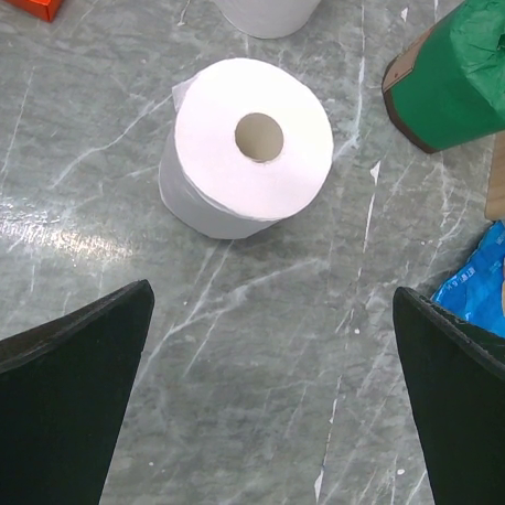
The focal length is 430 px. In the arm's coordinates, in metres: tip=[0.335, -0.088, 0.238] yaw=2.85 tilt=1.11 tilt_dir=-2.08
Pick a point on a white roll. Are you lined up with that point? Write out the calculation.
White roll: at (248, 152)
Where the gripper would land if it went straight down: (169, 309)
Error right in the picture ≈ 0.034 m
Error up in the picture ≈ 0.106 m
Picture right, in the arm's axes = (cos(yaw), sin(yaw)) = (cos(2.85), sin(2.85)) = (-0.958, 0.287)
Picture up, in the arm's axes = (-sin(yaw), cos(yaw)) = (-0.287, -0.958)
Move = error right × picture right + error up × picture up = 0.034 × (-0.958, 0.287) + 0.106 × (-0.287, -0.958) = (-0.063, -0.092) m
New position = tip + move = (0.335, -0.088) + (-0.063, -0.092) = (0.272, -0.180) m
Length of the move = √((-0.063)² + (-0.092)²) = 0.112 m
Lined up (within 0.02 m)? 0.112 ≥ 0.02, so no
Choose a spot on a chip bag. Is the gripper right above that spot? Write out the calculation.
Chip bag: at (493, 292)
Where the gripper would land if it went straight down: (169, 309)
Error right in the picture ≈ 0.303 m
Error up in the picture ≈ 0.021 m
Picture right, in the arm's axes = (cos(yaw), sin(yaw)) = (cos(2.85), sin(2.85)) = (-0.958, 0.287)
Picture up, in the arm's axes = (-sin(yaw), cos(yaw)) = (-0.287, -0.958)
Move = error right × picture right + error up × picture up = 0.303 × (-0.958, 0.287) + 0.021 × (-0.287, -0.958) = (-0.296, 0.067) m
New position = tip + move = (0.335, -0.088) + (-0.296, 0.067) = (0.039, -0.021) m
Length of the move = √((-0.296)² + 0.067²) = 0.303 m
Lined up (within 0.02 m)? 0.303 ≥ 0.02, so no
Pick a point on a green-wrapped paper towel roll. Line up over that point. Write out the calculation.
Green-wrapped paper towel roll: at (469, 81)
Where the gripper would land if it went straight down: (169, 309)
Error right in the picture ≈ 0.215 m
Error up in the picture ≈ 0.191 m
Picture right, in the arm's axes = (cos(yaw), sin(yaw)) = (cos(2.85), sin(2.85)) = (-0.958, 0.287)
Picture up, in the arm's axes = (-sin(yaw), cos(yaw)) = (-0.287, -0.958)
Move = error right × picture right + error up × picture up = 0.215 × (-0.958, 0.287) + 0.191 × (-0.287, -0.958) = (-0.261, -0.121) m
New position = tip + move = (0.335, -0.088) + (-0.261, -0.121) = (0.074, -0.209) m
Length of the move = √((-0.261)² + (-0.121)²) = 0.288 m
Lined up before the move (within 0.02 m)? 0.288 ≥ 0.02, so no
